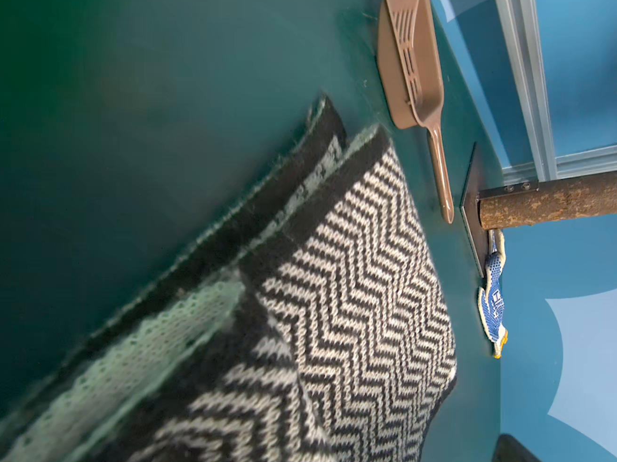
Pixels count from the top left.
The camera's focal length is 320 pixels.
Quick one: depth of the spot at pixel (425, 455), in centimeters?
27.3

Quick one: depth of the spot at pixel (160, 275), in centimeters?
11.8

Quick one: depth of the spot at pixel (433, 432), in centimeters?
29.0

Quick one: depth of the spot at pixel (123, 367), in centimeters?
10.0

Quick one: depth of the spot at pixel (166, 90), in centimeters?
12.5

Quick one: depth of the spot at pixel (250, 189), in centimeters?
14.9

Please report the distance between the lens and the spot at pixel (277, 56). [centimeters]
16.6

